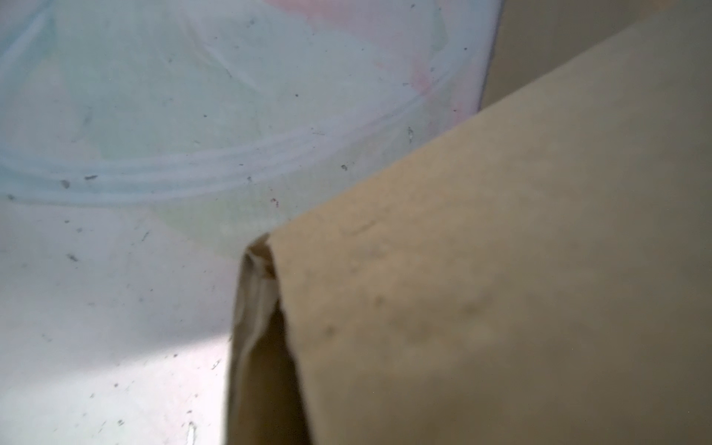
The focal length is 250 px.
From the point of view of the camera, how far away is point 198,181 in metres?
0.122

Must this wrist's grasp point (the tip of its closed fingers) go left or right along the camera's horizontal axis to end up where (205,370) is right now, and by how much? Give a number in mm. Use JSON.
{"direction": "left", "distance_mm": 70}

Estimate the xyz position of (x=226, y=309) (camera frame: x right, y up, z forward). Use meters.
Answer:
(-0.061, -0.031, 0.127)

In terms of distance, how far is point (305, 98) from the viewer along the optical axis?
0.443ft

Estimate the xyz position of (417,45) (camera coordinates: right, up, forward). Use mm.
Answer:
(44, 113, 153)

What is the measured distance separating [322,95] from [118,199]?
109 millimetres

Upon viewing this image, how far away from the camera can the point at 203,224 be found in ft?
0.403

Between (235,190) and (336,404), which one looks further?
(235,190)

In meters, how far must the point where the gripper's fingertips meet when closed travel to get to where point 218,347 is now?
0.072

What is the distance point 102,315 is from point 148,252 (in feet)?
0.105

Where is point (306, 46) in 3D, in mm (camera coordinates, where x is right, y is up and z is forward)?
(-21, 99, 134)

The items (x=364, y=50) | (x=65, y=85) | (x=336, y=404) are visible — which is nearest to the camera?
(x=336, y=404)

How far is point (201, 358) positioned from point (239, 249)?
0.054 m

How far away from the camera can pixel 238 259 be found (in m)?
0.128

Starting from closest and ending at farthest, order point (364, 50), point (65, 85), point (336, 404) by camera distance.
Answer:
point (336, 404) → point (65, 85) → point (364, 50)

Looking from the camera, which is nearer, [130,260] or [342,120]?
[130,260]

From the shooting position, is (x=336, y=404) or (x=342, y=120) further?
(x=342, y=120)

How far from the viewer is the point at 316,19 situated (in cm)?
13.5

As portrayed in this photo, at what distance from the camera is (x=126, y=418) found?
0.383 ft

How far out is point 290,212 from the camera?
134 millimetres

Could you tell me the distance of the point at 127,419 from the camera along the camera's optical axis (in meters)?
0.117

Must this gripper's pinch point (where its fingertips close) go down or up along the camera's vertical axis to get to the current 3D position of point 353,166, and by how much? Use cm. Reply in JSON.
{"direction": "up", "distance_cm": 9.2}

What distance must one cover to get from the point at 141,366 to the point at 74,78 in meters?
0.123

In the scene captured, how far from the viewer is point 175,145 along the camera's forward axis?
11.9cm

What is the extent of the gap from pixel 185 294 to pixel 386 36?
17.3 centimetres

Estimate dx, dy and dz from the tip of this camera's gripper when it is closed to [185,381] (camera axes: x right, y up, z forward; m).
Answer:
(-0.079, -0.013, 0.029)

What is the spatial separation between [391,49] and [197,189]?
13.2 centimetres
